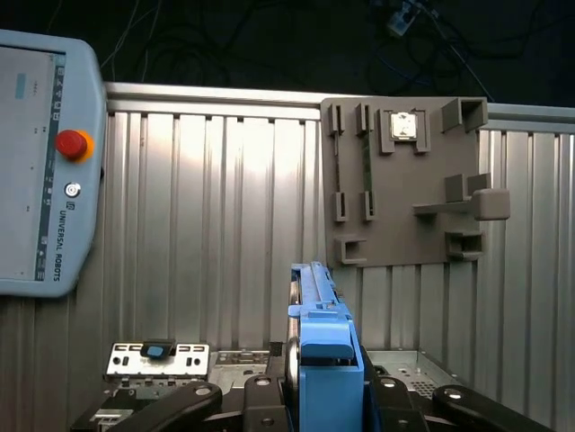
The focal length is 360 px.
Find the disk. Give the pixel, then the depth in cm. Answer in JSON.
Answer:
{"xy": [323, 346], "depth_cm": 10.8}

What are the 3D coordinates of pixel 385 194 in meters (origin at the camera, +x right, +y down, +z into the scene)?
(0.127, -0.032, 0.457)

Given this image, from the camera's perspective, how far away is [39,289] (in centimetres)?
39.6

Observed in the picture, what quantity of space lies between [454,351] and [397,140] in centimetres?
28.8

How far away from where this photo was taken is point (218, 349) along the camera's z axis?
44.6cm

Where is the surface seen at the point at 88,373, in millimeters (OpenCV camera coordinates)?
(-245, 189, 433)

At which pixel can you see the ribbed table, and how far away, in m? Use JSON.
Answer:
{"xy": [224, 198], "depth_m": 0.448}

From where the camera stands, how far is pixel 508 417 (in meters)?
0.094

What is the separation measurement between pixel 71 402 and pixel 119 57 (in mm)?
1133

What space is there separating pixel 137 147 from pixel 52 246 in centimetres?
15.0

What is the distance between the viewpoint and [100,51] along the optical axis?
3.904ft

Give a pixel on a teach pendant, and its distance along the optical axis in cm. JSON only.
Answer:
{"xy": [36, 162], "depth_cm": 40.0}

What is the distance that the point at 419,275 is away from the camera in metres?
0.469

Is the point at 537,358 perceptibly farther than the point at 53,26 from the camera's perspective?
No

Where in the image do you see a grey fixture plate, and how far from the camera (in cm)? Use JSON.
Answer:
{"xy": [404, 179], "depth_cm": 46.0}

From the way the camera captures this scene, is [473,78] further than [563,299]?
Yes

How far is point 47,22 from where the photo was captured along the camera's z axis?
117.9 centimetres

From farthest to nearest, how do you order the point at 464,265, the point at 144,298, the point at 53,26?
the point at 53,26, the point at 464,265, the point at 144,298

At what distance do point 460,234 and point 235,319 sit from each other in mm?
298

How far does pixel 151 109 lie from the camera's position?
441 millimetres

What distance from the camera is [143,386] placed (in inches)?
12.48
